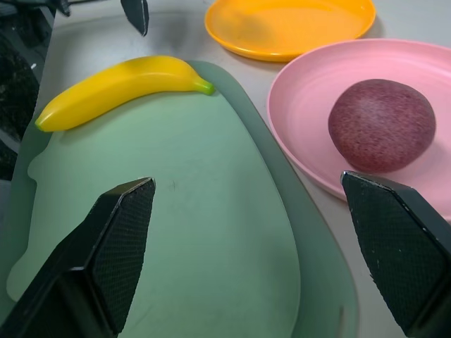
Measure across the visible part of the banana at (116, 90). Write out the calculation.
Real size ≈ 13.7 cm
Edge pixels: (44, 108), (194, 71)
Apparent size = √((194 − 44)² + (108 − 71)²) = 154 px
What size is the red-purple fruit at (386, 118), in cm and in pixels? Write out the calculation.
Real size ≈ 5.7 cm
Edge pixels: (346, 159), (415, 90)
Apparent size = √((415 − 346)² + (159 − 90)²) = 98 px
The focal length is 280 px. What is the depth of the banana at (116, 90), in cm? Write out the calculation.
Distance = focal length × real size ÷ apparent size = 280 × 13.7 ÷ 154 = 24.9 cm
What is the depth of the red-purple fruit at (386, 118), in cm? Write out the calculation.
Distance = focal length × real size ÷ apparent size = 280 × 5.7 ÷ 98 = 16.3 cm
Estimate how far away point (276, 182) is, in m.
0.206
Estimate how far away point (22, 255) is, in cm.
19.6
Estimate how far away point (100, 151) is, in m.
0.247
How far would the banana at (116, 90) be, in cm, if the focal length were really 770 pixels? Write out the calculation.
Distance = focal length × real size ÷ apparent size = 770 × 13.7 ÷ 154 = 68.5 cm
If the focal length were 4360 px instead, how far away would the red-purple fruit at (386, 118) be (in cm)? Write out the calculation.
Distance = focal length × real size ÷ apparent size = 4360 × 5.7 ÷ 98 = 253.6 cm
